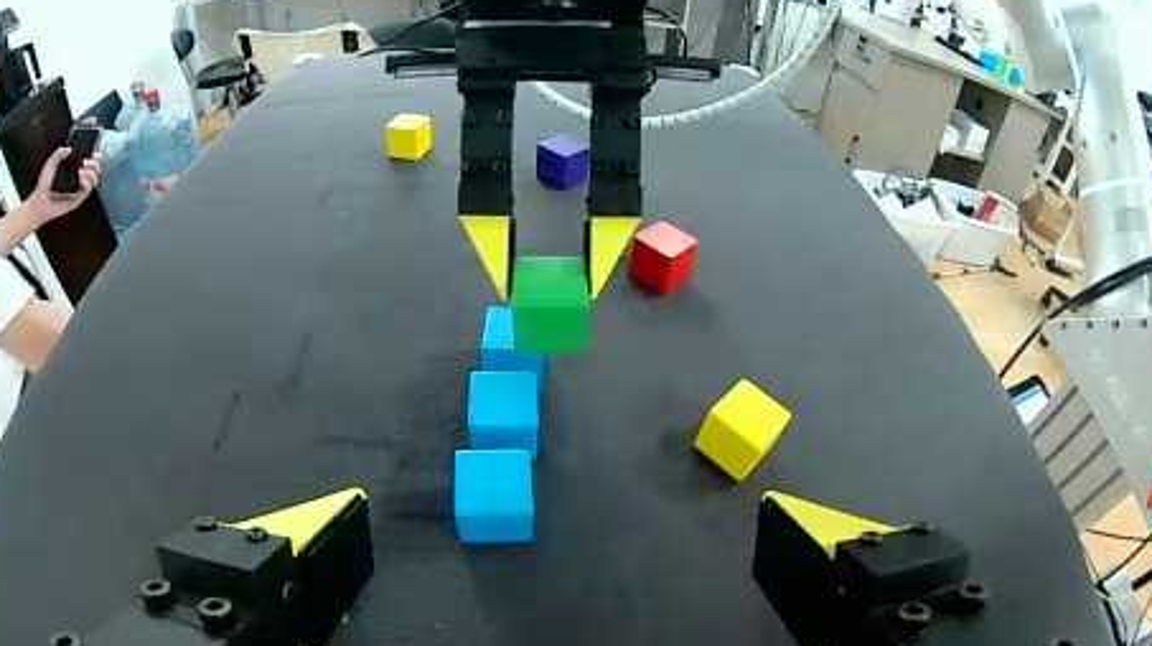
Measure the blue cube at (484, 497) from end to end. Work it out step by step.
Actual size ≈ 3.1 cm
Edges: (453, 497), (532, 497)
Size in pixels = 532 - 453 = 79 px
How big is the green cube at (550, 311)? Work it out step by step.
Actual size ≈ 4.0 cm
Edges: (550, 258), (550, 352)
Size in pixels = 352 - 258 = 94 px
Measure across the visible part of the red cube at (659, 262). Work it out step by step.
Actual size ≈ 4.2 cm
Edges: (647, 288), (676, 229)
Size in pixels = √((676 - 647)² + (288 - 229)²) = 66 px
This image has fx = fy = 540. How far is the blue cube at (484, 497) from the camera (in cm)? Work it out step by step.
Depth = focal length × actual size / size in pixels = 540 × 3.1 / 79 = 21.2 cm
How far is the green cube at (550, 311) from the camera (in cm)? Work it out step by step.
Depth = focal length × actual size / size in pixels = 540 × 4.0 / 94 = 23.0 cm
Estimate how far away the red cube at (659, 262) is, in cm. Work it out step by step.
Depth = focal length × actual size / size in pixels = 540 × 4.2 / 66 = 34.4 cm
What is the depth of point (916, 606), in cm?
5.5
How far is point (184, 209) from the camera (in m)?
0.38
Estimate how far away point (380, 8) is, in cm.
260.0
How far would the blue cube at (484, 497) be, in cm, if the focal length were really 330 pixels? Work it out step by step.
Depth = focal length × actual size / size in pixels = 330 × 3.1 / 79 = 12.9 cm
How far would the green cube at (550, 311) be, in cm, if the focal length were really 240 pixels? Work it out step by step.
Depth = focal length × actual size / size in pixels = 240 × 4.0 / 94 = 10.2 cm
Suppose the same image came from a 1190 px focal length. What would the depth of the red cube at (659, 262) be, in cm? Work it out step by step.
Depth = focal length × actual size / size in pixels = 1190 × 4.2 / 66 = 75.7 cm
